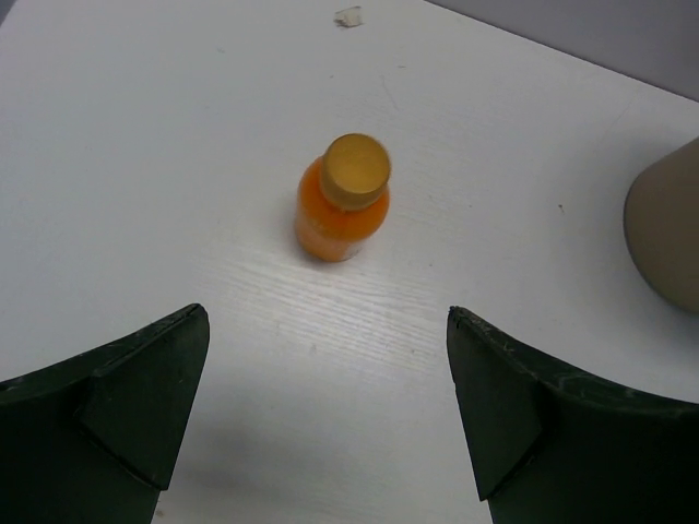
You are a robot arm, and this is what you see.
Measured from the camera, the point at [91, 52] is 35.6cm away.
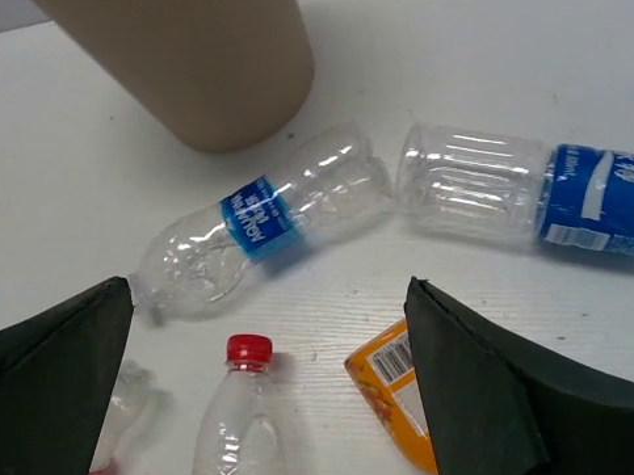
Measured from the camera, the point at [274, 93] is 42.9cm away.
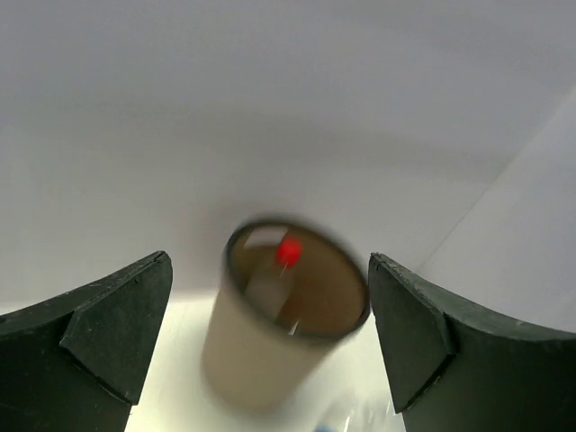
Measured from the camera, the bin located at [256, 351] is 40.7cm away.
